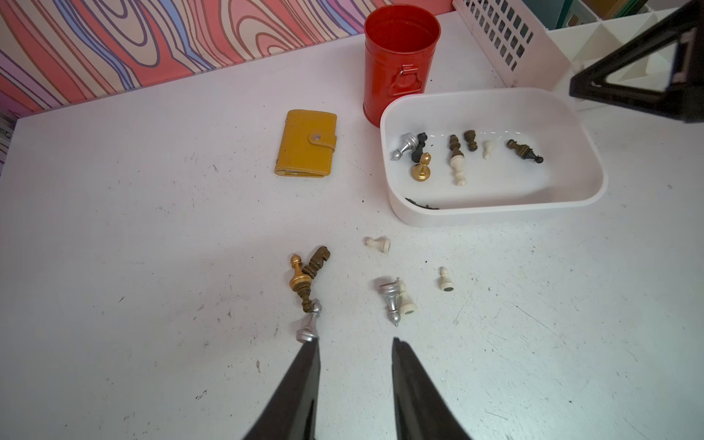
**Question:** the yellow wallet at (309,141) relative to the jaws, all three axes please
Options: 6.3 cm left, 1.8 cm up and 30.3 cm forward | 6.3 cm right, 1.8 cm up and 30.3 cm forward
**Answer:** 6.3 cm left, 1.8 cm up and 30.3 cm forward

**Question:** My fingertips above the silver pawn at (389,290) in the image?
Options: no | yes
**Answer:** no

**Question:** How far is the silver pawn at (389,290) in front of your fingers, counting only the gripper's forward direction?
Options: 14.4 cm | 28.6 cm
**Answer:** 14.4 cm

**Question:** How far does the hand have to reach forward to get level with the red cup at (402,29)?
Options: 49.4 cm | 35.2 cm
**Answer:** 35.2 cm

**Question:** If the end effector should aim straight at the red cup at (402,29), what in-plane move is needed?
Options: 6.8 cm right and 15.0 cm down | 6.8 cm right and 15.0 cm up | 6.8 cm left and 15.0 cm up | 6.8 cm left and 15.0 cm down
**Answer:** 6.8 cm right and 15.0 cm up

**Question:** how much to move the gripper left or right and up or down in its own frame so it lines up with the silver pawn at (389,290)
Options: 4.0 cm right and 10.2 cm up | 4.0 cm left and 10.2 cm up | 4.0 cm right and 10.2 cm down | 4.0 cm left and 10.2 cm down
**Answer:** 4.0 cm right and 10.2 cm down

